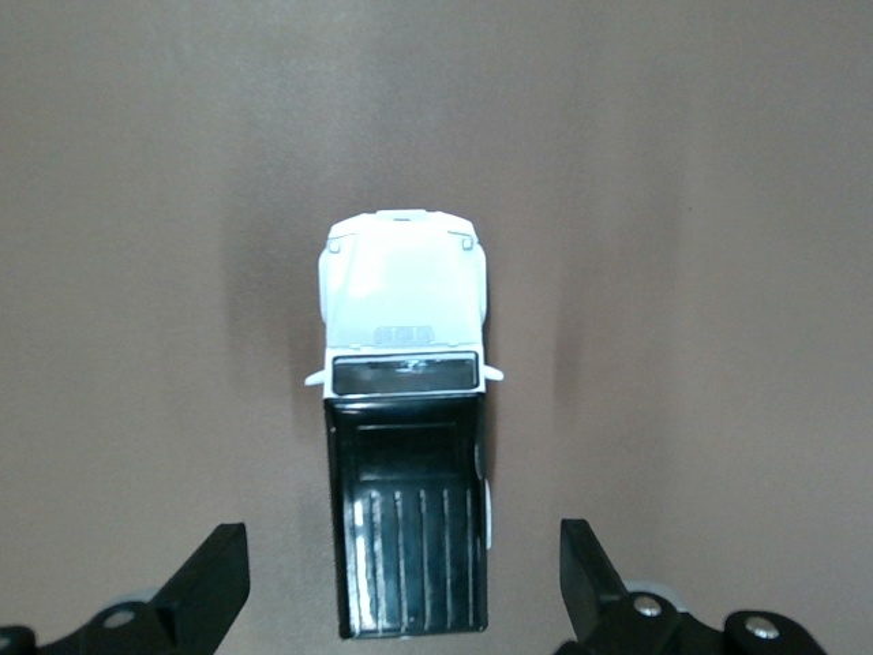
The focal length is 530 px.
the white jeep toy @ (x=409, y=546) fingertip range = 2 centimetres
